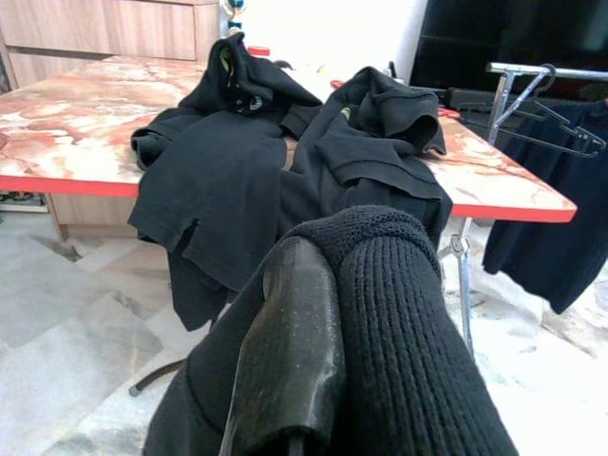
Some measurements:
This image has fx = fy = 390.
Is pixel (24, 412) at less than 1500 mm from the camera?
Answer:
Yep
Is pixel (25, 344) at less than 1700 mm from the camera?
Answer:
Yep
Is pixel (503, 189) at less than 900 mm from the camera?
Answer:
Yep
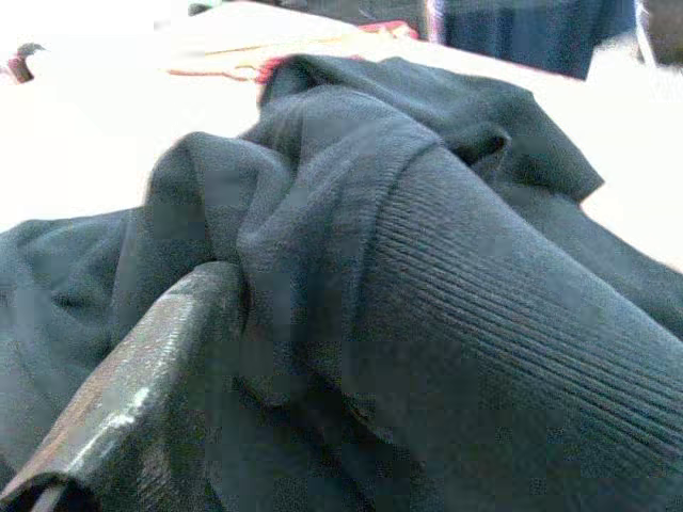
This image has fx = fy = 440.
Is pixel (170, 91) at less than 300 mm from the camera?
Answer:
Nope
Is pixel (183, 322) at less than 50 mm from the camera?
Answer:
Nope
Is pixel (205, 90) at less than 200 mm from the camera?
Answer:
Nope
